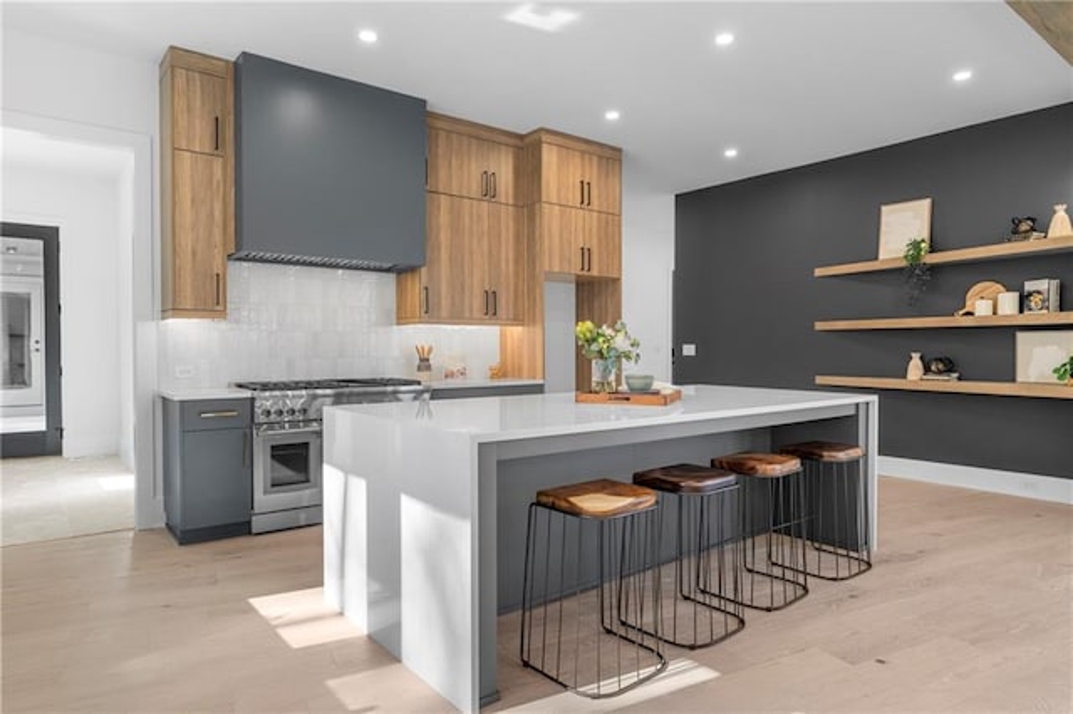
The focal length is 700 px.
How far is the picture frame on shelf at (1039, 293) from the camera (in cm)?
489.1
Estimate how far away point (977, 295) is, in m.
5.26
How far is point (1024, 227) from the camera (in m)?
5.00
